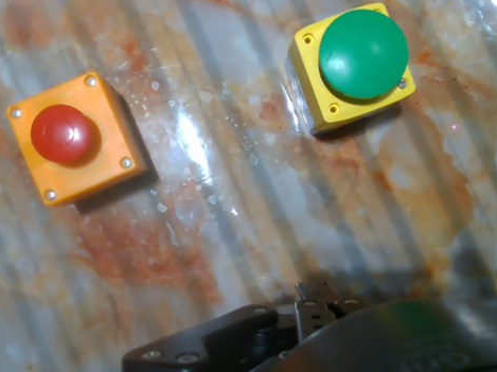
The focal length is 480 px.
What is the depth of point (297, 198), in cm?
40.8
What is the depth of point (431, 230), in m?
0.407
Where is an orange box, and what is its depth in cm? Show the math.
Pixel: (110, 161)
Edges: (54, 86), (97, 191)
Span in pixels = sqrt((97 - 54)^2 + (191 - 86)^2) = 113 px
Real span ≈ 8.2 cm
Distance = focal length * real span / span in pixels = 480 * 8.2 / 113 = 34.8 cm
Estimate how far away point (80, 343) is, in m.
0.404
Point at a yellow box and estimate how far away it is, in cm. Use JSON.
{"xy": [336, 111], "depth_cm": 34.6}
